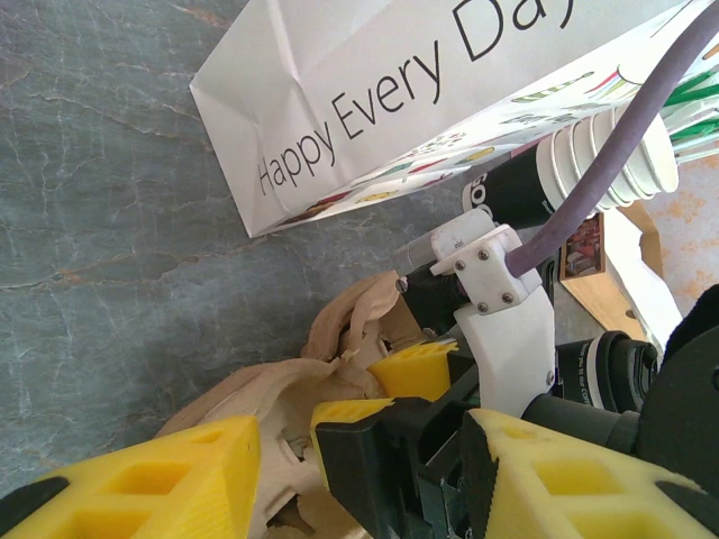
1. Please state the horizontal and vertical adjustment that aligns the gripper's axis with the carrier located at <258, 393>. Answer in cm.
Left by 4.5 centimetres; down by 6.4 centimetres
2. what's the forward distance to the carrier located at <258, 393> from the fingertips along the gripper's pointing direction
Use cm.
8.4 centimetres
